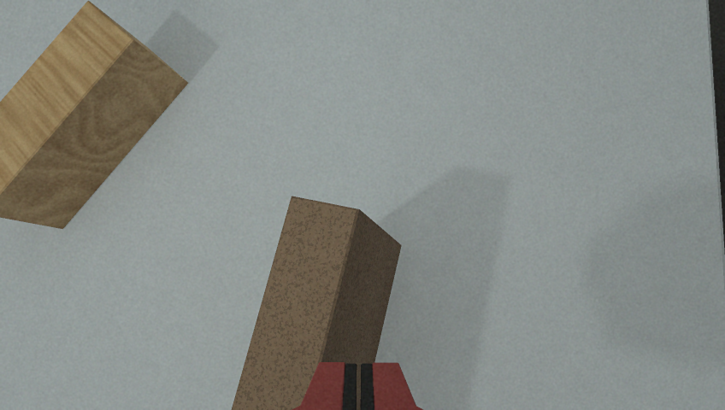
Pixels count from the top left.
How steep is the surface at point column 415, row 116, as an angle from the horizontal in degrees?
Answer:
0 deg
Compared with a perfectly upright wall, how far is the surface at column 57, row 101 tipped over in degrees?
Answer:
90 deg
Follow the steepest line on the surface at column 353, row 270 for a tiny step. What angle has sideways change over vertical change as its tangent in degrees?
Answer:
0 deg
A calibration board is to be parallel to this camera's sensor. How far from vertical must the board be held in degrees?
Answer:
70 deg
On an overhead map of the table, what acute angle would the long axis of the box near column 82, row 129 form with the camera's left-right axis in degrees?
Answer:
48 deg
